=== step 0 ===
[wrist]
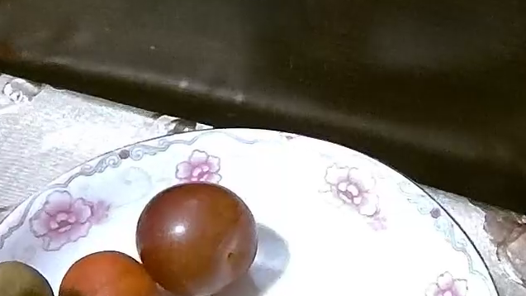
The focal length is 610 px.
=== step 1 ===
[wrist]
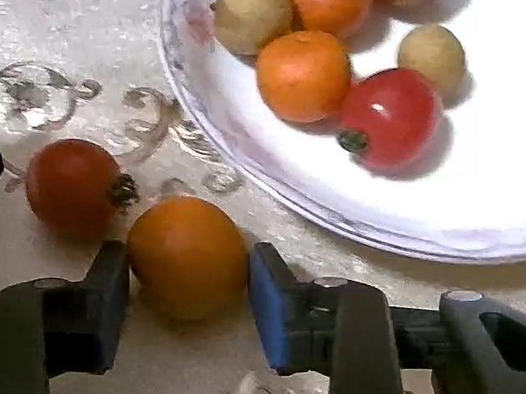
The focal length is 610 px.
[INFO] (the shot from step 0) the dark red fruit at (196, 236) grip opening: 4 cm
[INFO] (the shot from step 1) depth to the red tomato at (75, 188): 17 cm
